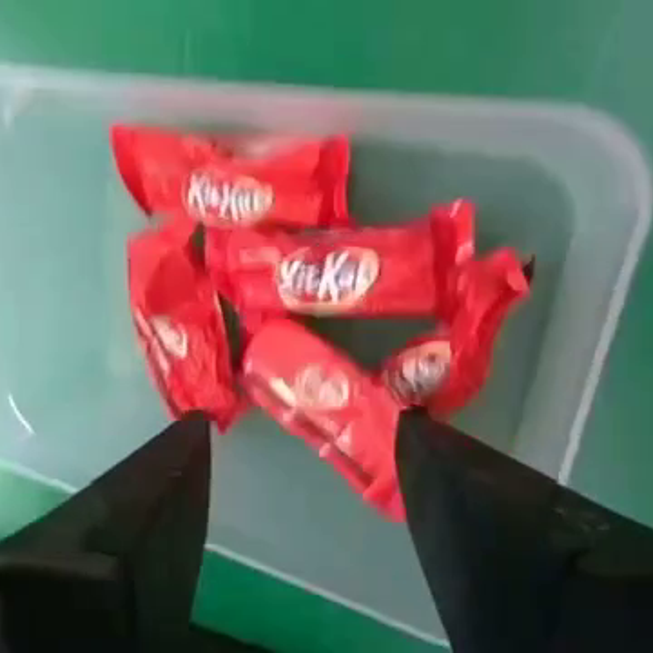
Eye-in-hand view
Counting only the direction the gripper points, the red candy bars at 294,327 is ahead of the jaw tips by 78 millimeters.
